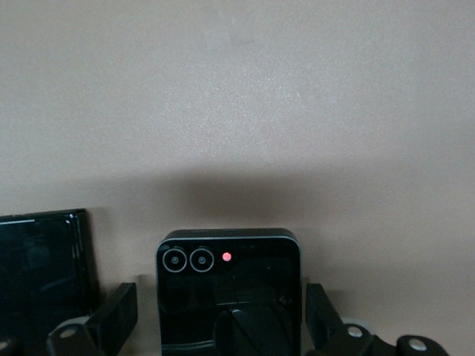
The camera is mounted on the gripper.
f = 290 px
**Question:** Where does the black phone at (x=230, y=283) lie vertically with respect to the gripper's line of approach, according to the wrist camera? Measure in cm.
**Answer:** Up 1.6 centimetres.

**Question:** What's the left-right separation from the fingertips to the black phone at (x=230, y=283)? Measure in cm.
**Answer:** Right 0.6 centimetres.

